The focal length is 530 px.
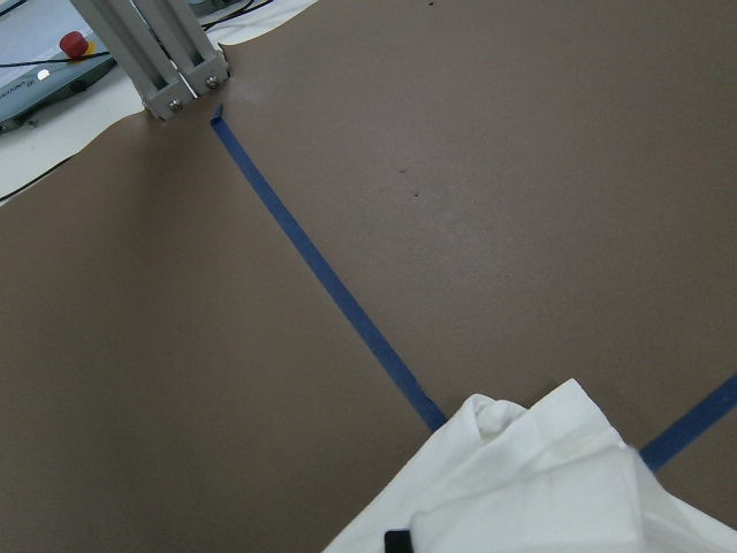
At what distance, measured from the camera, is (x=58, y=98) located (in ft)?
2.079

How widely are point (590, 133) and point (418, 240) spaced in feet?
0.400

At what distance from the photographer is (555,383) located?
10.14 inches

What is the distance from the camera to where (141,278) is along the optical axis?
35.0 centimetres

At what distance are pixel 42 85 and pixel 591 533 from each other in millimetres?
690

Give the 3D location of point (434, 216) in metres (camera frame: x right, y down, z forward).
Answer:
(0.039, -0.035, 0.319)

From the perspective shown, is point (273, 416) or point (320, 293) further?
point (320, 293)

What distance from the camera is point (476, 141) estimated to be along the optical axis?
13.25 inches

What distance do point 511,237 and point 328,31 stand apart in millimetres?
237

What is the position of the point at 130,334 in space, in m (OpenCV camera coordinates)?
(-0.149, 0.037, 0.331)

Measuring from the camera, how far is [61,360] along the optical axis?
0.335 metres

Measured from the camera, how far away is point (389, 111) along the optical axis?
366 millimetres

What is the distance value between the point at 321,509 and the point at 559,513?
0.115m

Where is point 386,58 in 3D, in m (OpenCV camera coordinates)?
(0.012, -0.159, 0.391)

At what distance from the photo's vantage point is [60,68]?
2.002ft

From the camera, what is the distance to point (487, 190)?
0.318 m

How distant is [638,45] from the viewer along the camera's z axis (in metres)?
0.340

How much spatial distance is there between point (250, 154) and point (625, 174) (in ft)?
0.800

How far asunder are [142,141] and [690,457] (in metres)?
0.406

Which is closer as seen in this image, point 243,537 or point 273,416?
point 243,537

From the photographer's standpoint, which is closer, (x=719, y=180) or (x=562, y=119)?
(x=719, y=180)

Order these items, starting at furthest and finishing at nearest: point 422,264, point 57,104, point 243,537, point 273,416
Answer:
point 57,104
point 422,264
point 273,416
point 243,537

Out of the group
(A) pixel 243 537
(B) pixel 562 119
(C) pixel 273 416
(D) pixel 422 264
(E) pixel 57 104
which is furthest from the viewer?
(E) pixel 57 104
